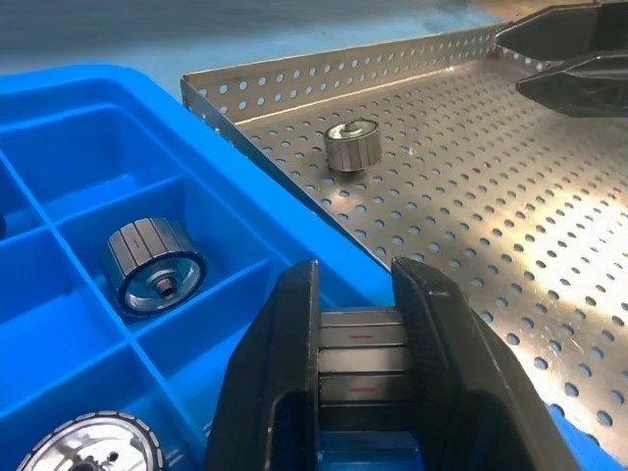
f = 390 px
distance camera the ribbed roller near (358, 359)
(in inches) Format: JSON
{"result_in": 3.0}

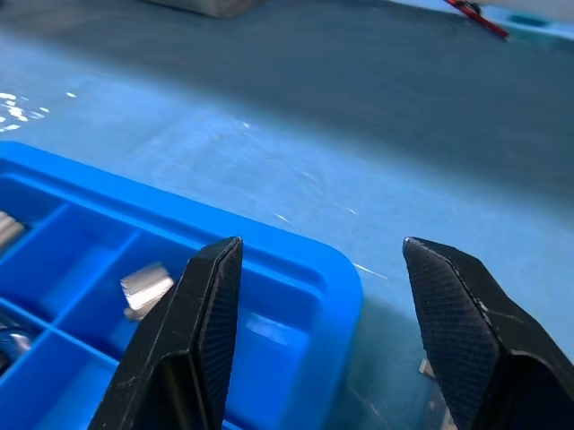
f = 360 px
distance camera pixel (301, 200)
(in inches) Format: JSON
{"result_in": 8.9}

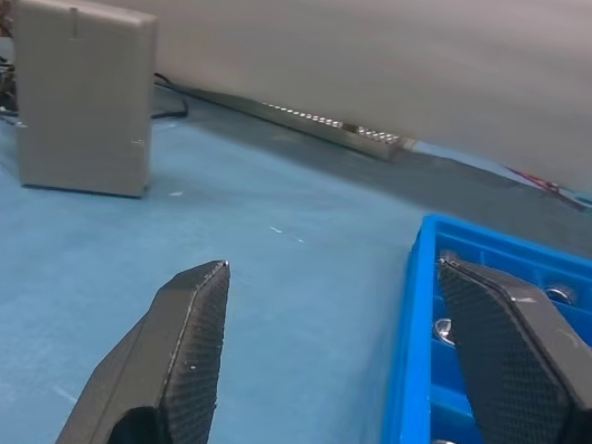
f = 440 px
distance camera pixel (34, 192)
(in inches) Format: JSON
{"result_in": 16.7}

